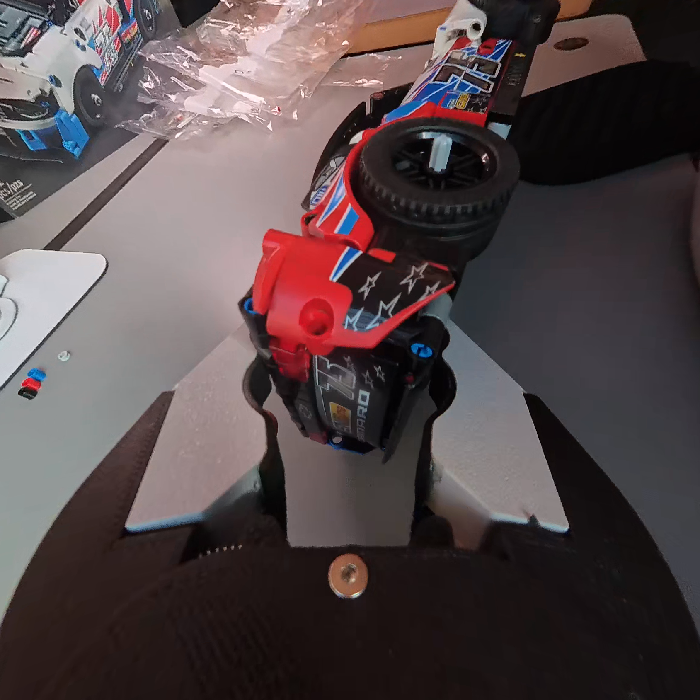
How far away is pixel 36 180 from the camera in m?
0.441

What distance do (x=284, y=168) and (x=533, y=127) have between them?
24.6 centimetres

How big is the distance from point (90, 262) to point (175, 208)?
0.335 ft

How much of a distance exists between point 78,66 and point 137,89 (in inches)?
2.93

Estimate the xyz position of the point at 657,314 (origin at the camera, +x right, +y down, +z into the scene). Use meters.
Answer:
(0.175, -0.021, 0.189)

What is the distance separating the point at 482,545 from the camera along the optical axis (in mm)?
65

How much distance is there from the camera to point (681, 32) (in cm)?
77.2

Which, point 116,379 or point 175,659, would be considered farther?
point 116,379

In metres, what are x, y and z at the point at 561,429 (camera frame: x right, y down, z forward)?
(0.051, 0.019, 0.080)

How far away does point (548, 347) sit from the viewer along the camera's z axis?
0.192m

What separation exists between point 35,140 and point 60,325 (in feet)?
1.036

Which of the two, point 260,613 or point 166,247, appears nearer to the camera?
point 260,613

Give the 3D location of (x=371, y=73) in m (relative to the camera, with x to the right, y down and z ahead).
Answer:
(0.029, -0.369, 0.440)

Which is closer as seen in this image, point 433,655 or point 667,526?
point 433,655

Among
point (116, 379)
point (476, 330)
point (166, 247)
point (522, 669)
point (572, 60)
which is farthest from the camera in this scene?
point (572, 60)

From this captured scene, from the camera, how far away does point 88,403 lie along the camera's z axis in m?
0.240

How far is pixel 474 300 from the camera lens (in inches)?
8.70

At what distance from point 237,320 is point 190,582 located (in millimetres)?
223

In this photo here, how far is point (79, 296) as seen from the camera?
0.309 metres

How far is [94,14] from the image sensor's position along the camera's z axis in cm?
43.0

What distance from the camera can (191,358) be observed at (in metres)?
0.243

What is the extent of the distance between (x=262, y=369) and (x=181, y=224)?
0.317 metres

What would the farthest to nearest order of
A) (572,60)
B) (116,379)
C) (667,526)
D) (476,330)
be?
(572,60), (116,379), (476,330), (667,526)
